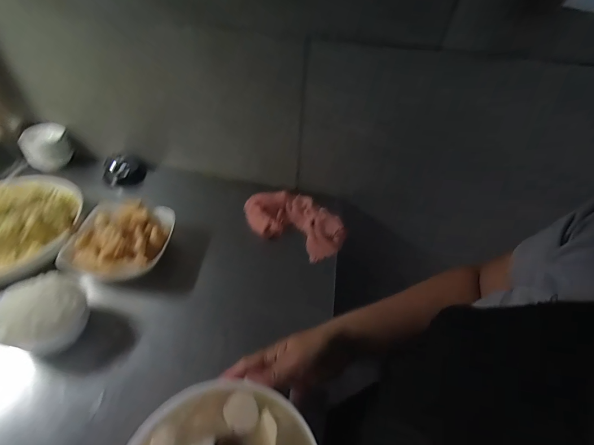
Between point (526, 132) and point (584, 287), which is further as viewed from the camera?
point (526, 132)

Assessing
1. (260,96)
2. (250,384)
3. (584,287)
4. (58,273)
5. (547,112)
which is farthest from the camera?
(260,96)

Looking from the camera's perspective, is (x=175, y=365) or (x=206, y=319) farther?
(x=206, y=319)

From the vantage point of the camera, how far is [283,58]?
1.955ft

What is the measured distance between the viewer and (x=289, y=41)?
54.6cm

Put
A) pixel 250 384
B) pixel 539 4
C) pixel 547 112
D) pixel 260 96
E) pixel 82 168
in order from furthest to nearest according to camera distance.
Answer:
pixel 82 168, pixel 260 96, pixel 547 112, pixel 539 4, pixel 250 384

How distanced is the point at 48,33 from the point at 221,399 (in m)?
0.691

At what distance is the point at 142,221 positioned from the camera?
0.524m

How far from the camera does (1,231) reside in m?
0.474

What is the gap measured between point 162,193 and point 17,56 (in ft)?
1.178

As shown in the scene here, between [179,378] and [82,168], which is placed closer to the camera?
[179,378]

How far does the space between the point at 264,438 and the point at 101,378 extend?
235 millimetres

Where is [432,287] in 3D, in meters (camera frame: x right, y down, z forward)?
(0.161, 0.077, 0.374)

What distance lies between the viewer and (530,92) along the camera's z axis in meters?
0.505

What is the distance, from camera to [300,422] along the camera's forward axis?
312 mm

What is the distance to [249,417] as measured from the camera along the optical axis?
313mm

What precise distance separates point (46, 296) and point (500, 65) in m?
0.707

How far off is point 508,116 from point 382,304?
414mm

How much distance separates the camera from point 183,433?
301mm

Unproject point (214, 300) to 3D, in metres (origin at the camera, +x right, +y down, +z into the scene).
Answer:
(-0.136, 0.130, 0.521)

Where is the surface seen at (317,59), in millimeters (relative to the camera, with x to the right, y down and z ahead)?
(36, -290, 558)

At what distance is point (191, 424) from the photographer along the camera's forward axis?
1.004 ft

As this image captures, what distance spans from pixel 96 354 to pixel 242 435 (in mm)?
238
